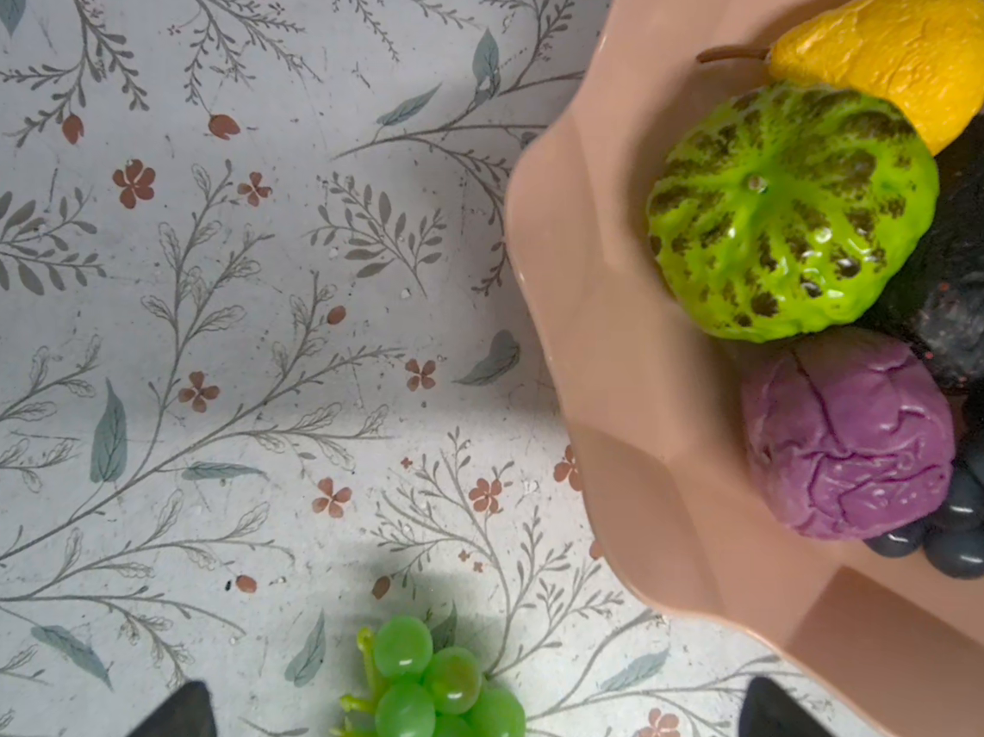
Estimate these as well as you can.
<question>If y increases upward from the bottom of the image, is the y of the yellow fruit @ column 906, row 46 minus the y of the black avocado negative or positive?</question>
<answer>positive</answer>
<question>If we cropped this photo down to only its left half, would the black avocado still be in it?</question>
<answer>no</answer>
